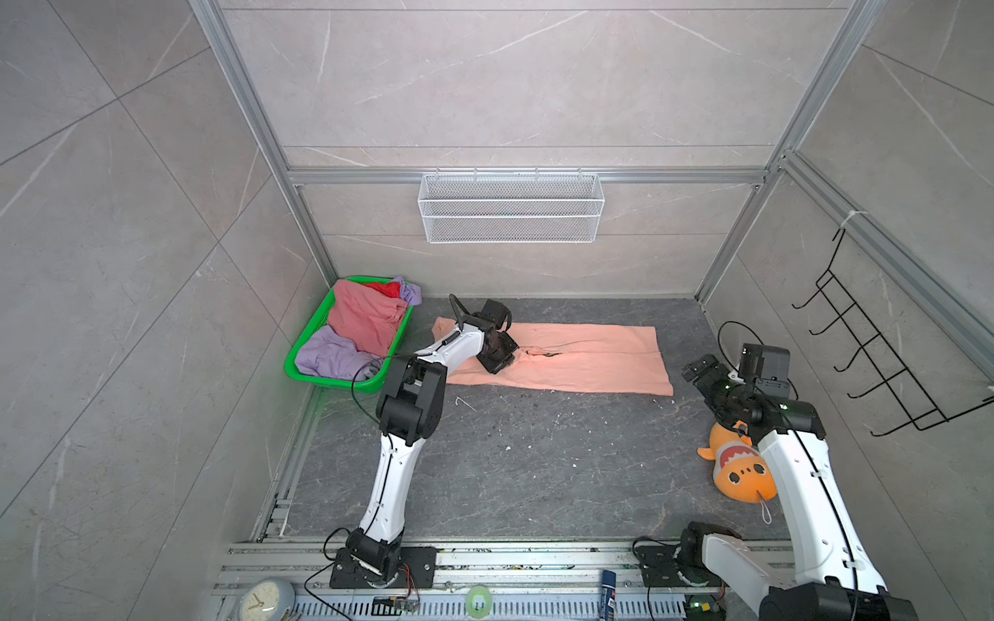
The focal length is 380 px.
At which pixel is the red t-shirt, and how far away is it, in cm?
(390, 289), 108.2 cm
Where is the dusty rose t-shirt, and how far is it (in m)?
(372, 316), 1.060 m
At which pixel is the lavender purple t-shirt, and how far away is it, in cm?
(329, 354), 100.3 cm
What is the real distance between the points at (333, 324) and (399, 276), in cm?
23.1
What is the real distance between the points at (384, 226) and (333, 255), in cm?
21.0
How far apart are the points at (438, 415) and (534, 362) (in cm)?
46.3
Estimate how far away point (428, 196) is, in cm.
93.6
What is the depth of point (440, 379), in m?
0.602
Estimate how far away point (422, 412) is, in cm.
60.5
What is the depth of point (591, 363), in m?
1.065
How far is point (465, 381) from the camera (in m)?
1.012
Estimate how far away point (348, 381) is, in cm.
94.8
